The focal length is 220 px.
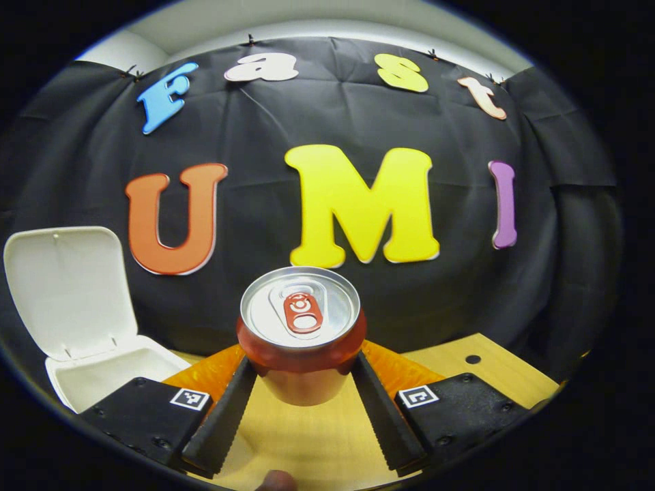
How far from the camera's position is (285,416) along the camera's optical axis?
317mm

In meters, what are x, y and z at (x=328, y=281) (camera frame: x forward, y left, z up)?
(0.101, -0.001, -0.019)

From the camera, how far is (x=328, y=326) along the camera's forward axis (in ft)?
0.272

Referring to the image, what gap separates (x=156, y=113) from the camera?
39.5 cm

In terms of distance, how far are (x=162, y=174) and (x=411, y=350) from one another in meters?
0.857

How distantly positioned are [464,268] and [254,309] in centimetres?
56.4

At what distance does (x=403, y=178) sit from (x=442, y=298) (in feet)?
1.143

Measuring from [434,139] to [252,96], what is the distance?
50.1 cm

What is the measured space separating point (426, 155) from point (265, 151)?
0.388 metres

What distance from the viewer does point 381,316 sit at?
47.8 centimetres

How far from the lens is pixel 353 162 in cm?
45.7

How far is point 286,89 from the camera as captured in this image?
1.438ft

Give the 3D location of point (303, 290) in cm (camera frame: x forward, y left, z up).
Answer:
(9.8, 1.1, -2.3)

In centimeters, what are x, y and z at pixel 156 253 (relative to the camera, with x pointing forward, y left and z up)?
(40.8, 40.9, -1.8)

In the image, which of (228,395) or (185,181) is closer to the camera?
(228,395)

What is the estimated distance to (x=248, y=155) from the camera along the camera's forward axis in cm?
43.8

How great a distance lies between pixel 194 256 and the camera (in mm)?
426

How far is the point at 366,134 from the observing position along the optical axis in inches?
18.08

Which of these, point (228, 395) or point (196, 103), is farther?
point (196, 103)

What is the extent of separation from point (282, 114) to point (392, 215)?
38.2 cm
